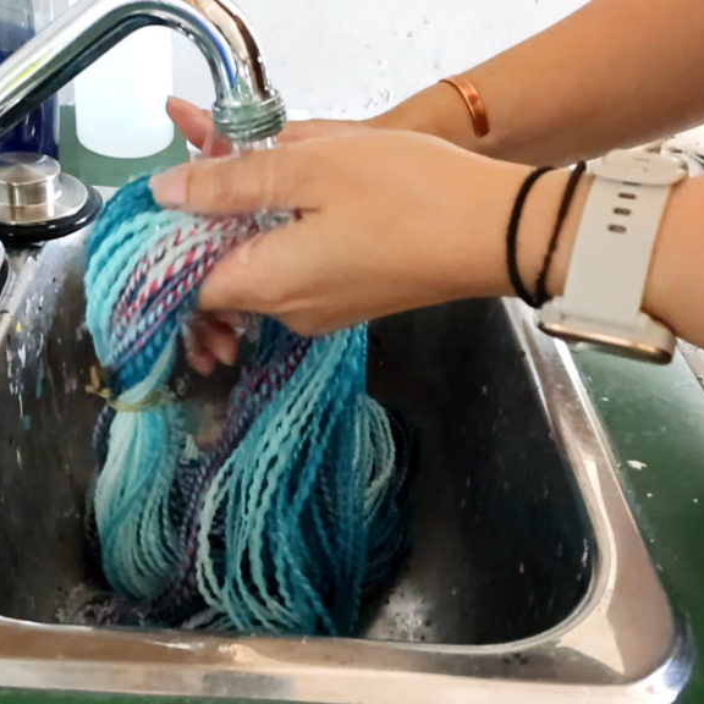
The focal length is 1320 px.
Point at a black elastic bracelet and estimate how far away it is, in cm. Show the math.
Position in the image: (557, 234)
Opposite edges: (534, 306), (579, 161)
Size in pixels = sqrt((579 - 534)^2 + (306 - 161)^2) = 152 px
Physical size ≈ 6.0 cm
Distance = focal length * physical size / size in pixels = 1320 * 6.0 / 152 = 52.1 cm
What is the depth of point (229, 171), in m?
0.56
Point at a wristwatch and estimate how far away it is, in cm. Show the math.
Position in the image: (617, 258)
Opposite edges: (599, 346), (634, 150)
Size in pixels = sqrt((634 - 599)^2 + (346 - 150)^2) = 199 px
Physical size ≈ 7.6 cm
Distance = focal length * physical size / size in pixels = 1320 * 7.6 / 199 = 50.4 cm
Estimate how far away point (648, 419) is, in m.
0.67
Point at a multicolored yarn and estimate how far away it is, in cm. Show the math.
Position in the image: (264, 457)
Opposite edges: (117, 194), (313, 631)
Size in pixels = sqrt((313 - 117)^2 + (631 - 194)^2) = 479 px
Physical size ≈ 23.4 cm
Distance = focal length * physical size / size in pixels = 1320 * 23.4 / 479 = 64.5 cm
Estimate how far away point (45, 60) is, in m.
0.56
